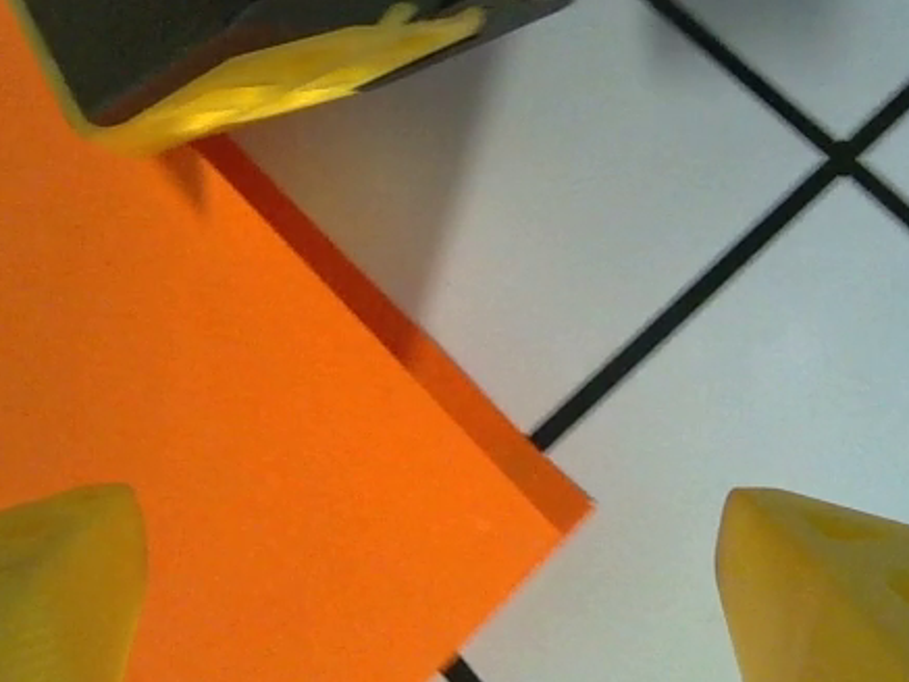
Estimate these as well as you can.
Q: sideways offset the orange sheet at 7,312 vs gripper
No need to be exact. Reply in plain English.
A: 75 millimetres left, more or less.
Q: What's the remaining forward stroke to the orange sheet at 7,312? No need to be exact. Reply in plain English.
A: The orange sheet at 7,312 is 55 millimetres ahead.
